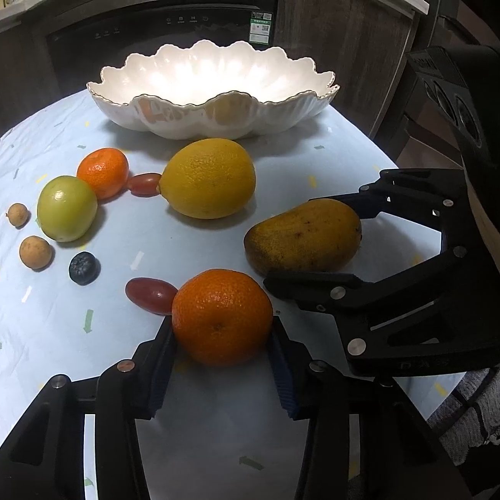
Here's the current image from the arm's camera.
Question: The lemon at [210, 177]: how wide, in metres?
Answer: 0.061 m

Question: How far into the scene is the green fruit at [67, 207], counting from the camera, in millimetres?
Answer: 129 mm

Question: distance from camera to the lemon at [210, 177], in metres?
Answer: 0.128 m

